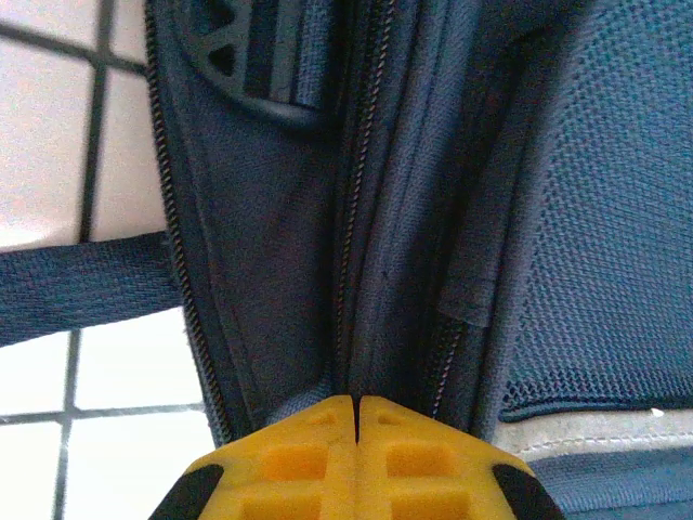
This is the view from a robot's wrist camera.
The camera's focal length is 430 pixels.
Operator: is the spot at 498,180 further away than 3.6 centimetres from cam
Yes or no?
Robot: yes
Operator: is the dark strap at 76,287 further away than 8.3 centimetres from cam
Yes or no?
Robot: yes
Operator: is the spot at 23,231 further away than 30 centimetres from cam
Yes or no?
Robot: no
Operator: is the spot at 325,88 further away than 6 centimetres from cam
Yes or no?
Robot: yes
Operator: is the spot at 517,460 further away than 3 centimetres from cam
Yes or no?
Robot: yes
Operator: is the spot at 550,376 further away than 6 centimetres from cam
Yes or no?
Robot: yes
